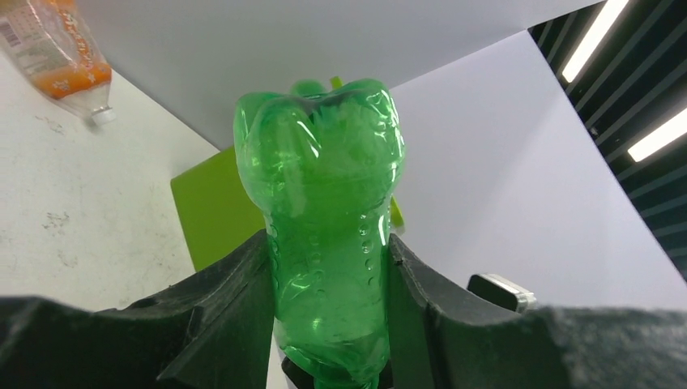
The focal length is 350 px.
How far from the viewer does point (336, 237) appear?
4.38 inches

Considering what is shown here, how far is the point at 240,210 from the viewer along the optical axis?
62.8 centimetres

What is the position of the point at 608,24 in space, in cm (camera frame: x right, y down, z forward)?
(117.6, -76.9, 152.9)

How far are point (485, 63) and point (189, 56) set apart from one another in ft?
2.62

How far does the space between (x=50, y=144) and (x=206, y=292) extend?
50.4 centimetres

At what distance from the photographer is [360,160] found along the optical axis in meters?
0.10

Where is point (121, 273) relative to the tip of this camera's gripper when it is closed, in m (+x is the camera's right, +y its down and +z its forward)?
(-0.290, 0.083, 0.316)

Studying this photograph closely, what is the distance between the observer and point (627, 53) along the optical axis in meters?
1.52

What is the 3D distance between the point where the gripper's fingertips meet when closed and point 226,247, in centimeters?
51.9

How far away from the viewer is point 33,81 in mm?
450

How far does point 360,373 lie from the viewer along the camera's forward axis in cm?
13.0

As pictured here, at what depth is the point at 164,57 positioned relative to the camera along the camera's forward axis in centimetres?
67.2

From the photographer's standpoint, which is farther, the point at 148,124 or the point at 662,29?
the point at 662,29

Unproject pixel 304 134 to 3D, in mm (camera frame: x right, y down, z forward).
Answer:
(-11, -18, 100)

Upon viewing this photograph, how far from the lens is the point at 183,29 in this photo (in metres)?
0.64

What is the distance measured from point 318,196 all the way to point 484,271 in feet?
2.79

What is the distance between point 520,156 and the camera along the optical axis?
3.037 ft

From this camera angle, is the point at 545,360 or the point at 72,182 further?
the point at 72,182

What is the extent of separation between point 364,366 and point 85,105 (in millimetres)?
568

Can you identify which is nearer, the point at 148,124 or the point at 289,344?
the point at 289,344

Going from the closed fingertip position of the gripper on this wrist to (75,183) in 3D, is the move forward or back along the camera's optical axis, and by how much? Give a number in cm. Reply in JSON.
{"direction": "forward", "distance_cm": 30.6}

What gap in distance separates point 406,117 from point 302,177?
0.94 metres

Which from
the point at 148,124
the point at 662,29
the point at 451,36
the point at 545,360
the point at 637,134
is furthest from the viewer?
the point at 637,134

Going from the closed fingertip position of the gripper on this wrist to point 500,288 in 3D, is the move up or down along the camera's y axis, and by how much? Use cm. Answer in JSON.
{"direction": "down", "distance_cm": 4.6}

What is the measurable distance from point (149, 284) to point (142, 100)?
395mm

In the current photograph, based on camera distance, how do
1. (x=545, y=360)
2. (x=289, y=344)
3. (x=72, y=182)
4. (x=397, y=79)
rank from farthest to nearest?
1. (x=397, y=79)
2. (x=72, y=182)
3. (x=289, y=344)
4. (x=545, y=360)

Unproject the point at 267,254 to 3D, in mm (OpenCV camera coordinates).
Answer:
(-25, 18, 118)
